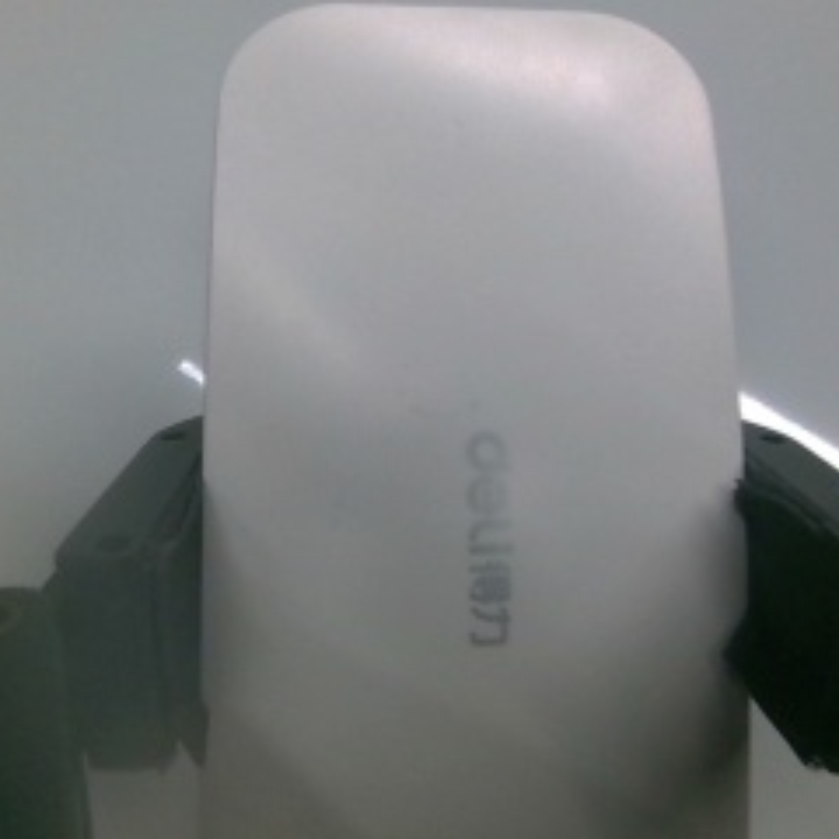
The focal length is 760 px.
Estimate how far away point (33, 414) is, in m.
0.149
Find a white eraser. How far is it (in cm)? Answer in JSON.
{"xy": [473, 554], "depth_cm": 7.5}
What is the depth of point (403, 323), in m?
0.080
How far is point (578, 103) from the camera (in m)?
0.088
